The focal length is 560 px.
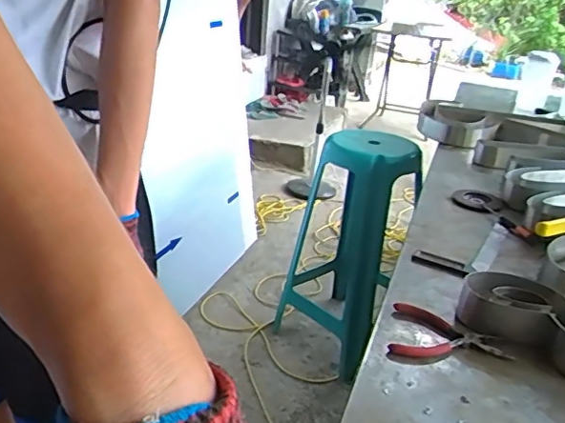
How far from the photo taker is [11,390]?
2.705ft

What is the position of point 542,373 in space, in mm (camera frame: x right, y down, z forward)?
(321, 201, 706)

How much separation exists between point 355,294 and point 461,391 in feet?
4.203

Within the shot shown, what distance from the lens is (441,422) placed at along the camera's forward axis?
1.952ft

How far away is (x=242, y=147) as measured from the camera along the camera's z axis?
2.321m

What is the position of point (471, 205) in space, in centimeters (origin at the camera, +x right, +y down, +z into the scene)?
(39.9, -1.3, 120.1)

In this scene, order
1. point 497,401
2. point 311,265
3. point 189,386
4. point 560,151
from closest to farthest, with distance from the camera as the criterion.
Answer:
1. point 189,386
2. point 497,401
3. point 560,151
4. point 311,265

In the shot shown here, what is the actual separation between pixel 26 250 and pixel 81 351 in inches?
1.56

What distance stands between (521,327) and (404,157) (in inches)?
39.63

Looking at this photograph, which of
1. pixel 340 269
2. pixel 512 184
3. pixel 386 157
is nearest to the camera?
pixel 512 184

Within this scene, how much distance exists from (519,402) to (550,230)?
396 mm

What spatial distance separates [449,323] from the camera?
77.4 cm

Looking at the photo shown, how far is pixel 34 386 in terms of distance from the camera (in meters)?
0.819

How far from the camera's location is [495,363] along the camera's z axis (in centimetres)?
70.4

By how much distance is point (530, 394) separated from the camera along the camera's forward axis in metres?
0.662

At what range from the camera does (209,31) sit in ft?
6.898

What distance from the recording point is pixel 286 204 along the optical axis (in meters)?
2.973

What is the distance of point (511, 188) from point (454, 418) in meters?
0.752

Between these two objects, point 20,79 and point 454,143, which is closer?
point 20,79

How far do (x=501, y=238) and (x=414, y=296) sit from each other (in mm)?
319

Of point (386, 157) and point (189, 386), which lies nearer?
point (189, 386)

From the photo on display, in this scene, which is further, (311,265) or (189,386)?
(311,265)

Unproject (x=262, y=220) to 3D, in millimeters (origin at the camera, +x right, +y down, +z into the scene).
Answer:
(-98, 45, 2799)
